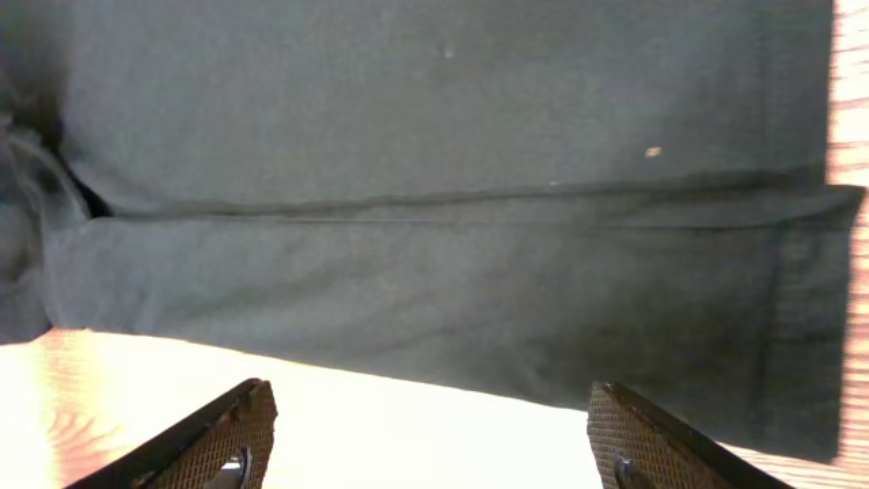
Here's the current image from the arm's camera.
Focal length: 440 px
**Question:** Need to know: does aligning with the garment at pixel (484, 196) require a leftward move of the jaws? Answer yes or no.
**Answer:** No.

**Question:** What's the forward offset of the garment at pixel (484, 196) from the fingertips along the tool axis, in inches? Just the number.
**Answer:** 4.1

